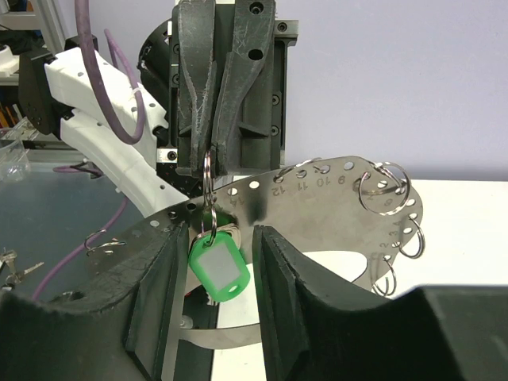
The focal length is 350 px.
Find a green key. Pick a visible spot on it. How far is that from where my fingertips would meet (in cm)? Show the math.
Where the fingertips would meet: at (219, 232), depth: about 14.9 cm
Green key: at (216, 261), depth: about 14.2 cm
Forward = object depth - fingertip depth = 14.2 - 14.9 = -0.7 cm
Right of the fingertips: about -0.1 cm
Down from the fingertips: about 1.1 cm
Total distance = sqrt(forward^2 + right^2 + down^2) = sqrt((-0.7)^2 + (-0.1)^2 + 1.1^2) = 1.3 cm
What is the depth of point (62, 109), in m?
0.431
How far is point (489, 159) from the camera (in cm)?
69.0
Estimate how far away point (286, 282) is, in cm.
8.4
